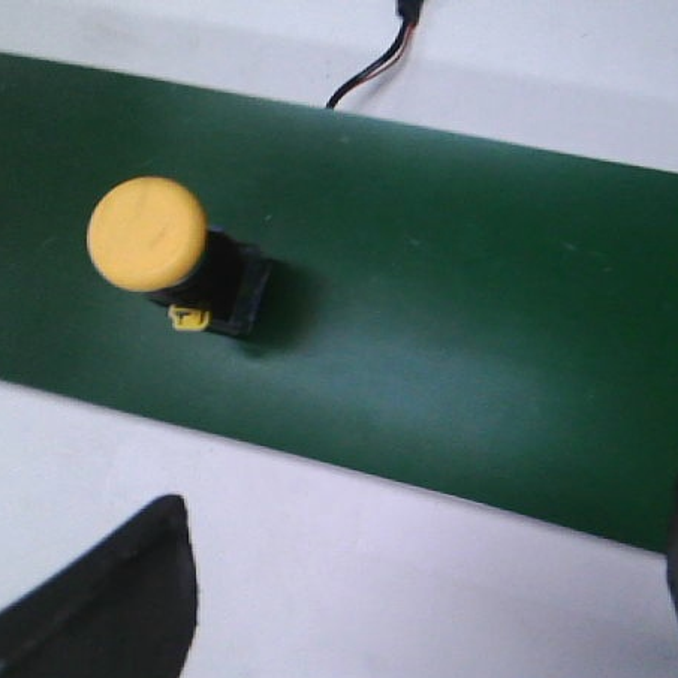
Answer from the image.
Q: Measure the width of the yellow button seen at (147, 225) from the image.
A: 3.6 cm.
